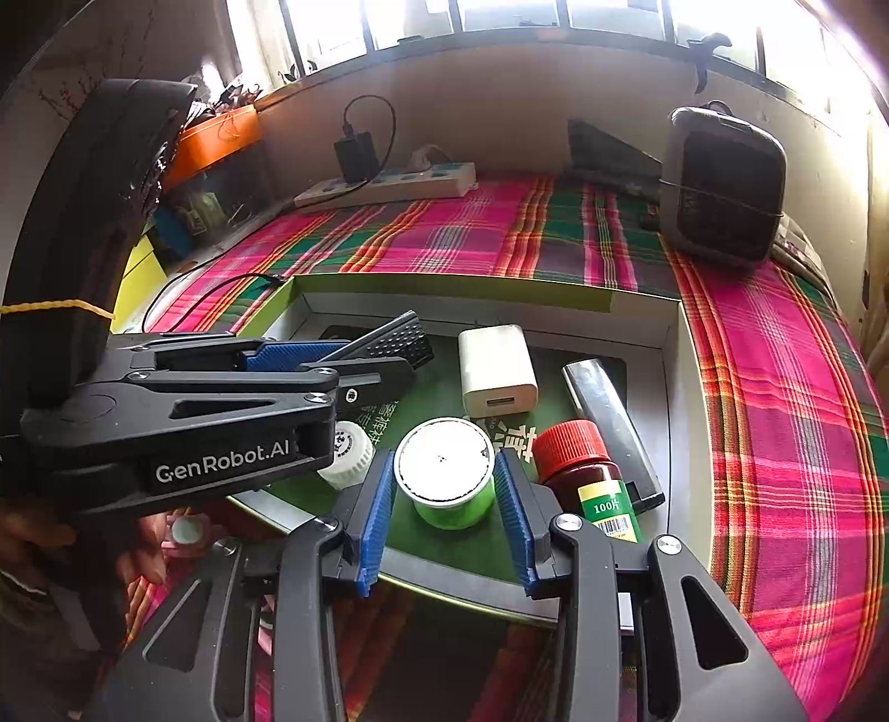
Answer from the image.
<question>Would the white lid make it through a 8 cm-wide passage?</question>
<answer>yes</answer>
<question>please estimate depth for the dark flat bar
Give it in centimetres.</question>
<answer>around 13.0 cm</answer>
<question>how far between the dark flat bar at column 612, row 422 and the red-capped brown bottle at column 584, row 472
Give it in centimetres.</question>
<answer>around 4.0 cm</answer>
